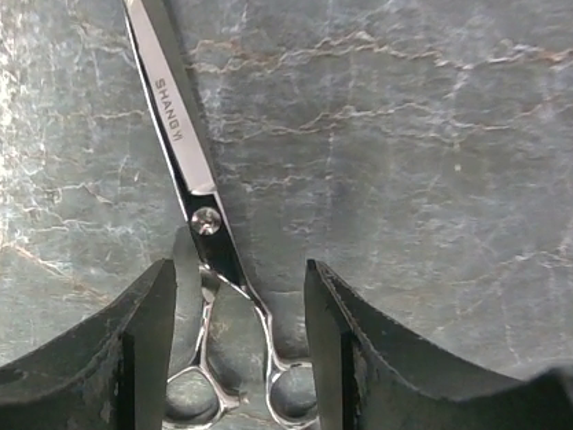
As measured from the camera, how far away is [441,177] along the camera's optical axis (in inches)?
6.18

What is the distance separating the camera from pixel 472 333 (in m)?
0.179

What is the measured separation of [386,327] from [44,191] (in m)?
0.099

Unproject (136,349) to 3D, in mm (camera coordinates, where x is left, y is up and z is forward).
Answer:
(26, -23, 92)

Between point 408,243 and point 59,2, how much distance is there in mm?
116

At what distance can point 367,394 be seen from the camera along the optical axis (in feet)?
0.251

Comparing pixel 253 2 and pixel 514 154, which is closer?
pixel 253 2

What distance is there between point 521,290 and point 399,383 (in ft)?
0.402

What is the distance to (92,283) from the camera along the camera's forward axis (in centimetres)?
15.6

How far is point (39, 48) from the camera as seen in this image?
130mm

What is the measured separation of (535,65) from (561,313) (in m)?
0.082

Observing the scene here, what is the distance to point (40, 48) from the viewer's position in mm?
130

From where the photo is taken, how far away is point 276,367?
174 millimetres

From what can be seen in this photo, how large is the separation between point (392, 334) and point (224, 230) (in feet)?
0.232

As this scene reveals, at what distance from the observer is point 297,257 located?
0.528 ft

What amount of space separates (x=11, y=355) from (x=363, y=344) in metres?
0.123

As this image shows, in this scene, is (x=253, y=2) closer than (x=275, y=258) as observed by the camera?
Yes

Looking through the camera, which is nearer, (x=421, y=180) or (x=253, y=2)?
(x=253, y=2)

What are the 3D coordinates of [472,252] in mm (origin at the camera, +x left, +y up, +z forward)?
(-56, -11, 167)

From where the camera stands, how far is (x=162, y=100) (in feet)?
0.452

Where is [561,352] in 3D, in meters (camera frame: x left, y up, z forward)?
(-0.091, -0.046, 0.186)
